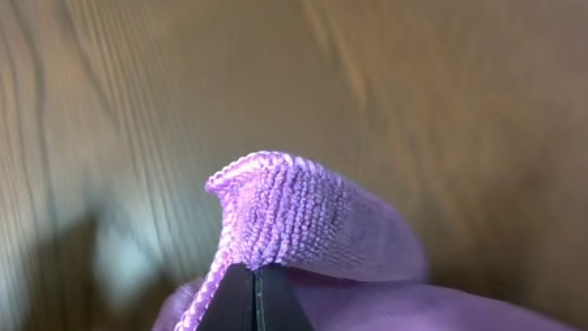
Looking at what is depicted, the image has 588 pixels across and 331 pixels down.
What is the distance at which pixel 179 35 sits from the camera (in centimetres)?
34.7

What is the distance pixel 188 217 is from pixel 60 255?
102 millimetres

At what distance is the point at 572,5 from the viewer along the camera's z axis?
0.328 meters

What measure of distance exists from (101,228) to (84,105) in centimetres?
10.6

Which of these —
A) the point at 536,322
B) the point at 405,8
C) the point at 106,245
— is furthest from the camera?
the point at 405,8

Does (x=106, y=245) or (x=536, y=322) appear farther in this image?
(x=106, y=245)

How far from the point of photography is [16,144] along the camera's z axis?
332 millimetres

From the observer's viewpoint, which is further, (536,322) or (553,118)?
(553,118)

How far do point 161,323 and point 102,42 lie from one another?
0.781 ft

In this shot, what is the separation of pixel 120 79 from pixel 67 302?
17.9cm

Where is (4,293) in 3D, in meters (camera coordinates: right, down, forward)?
(-0.217, 0.096, 0.300)

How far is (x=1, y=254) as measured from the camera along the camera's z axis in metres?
0.309

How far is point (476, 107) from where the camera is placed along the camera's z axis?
312mm

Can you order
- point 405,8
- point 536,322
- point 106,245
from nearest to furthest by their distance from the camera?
1. point 536,322
2. point 106,245
3. point 405,8

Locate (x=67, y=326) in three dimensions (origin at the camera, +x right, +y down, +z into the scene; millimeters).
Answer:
(-161, 114, 291)

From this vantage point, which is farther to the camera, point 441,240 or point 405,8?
point 405,8

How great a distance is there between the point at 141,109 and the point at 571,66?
319mm

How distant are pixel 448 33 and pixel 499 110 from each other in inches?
2.74

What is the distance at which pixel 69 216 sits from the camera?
0.312 metres

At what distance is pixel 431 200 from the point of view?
0.296 meters

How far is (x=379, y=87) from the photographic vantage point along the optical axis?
0.322m

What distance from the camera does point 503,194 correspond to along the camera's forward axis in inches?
11.59

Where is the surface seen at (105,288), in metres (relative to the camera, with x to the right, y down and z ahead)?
(-0.135, 0.088, 0.296)
